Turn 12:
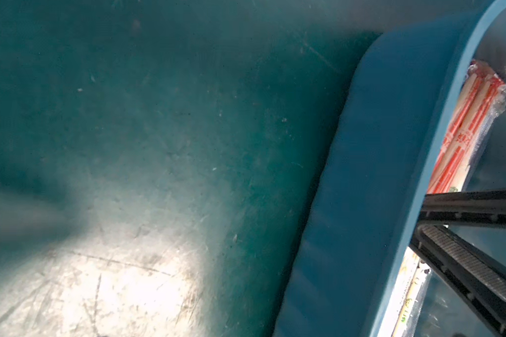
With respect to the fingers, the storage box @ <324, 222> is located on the right.
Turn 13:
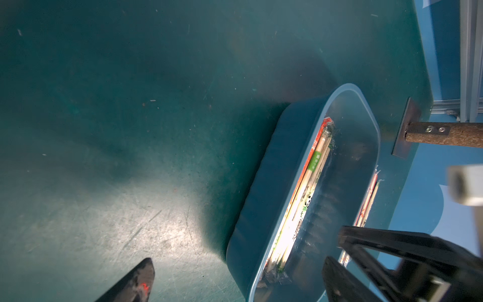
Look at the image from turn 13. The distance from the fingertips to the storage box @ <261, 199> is 3.1 inches.
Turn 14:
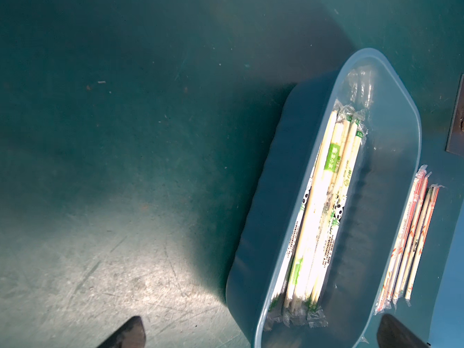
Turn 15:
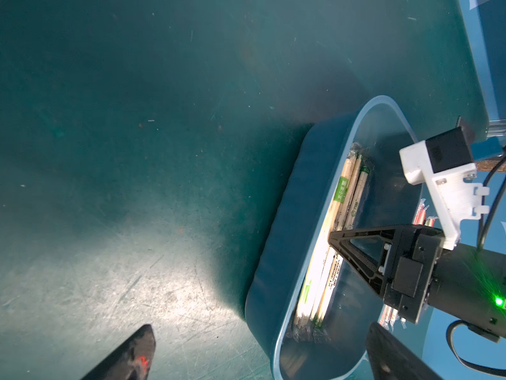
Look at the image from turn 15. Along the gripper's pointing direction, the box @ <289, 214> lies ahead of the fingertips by 3.8 inches.
